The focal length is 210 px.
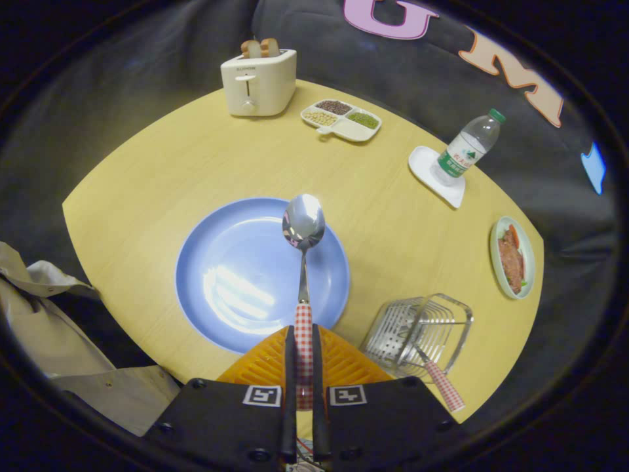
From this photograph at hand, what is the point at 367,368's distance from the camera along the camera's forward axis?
8.1cm

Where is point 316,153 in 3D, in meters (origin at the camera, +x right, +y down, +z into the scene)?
(0.004, -0.169, 0.360)

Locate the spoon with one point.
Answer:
[303, 262]

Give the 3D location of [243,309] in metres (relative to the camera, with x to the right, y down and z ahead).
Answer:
(-0.087, 0.103, 0.240)

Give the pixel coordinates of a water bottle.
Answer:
(469, 148)

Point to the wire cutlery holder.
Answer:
(416,331)

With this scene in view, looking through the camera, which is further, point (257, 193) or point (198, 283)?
point (257, 193)

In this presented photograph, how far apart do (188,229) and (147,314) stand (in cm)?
16.4

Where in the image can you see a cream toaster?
(259,83)

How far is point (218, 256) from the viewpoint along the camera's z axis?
25.9cm

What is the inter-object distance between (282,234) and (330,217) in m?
0.079

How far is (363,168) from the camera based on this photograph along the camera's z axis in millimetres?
357

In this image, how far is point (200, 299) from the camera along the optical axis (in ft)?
0.762

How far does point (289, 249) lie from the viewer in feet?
0.909

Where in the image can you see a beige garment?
(53, 334)

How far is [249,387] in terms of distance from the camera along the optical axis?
0.196 feet

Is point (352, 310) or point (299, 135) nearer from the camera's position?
point (352, 310)

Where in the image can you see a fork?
(440, 379)

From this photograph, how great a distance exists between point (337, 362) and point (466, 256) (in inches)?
13.60

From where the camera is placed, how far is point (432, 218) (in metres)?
0.334

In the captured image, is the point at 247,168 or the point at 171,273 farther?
the point at 247,168

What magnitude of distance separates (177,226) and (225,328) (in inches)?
7.39

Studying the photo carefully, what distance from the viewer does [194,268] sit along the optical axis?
0.799ft
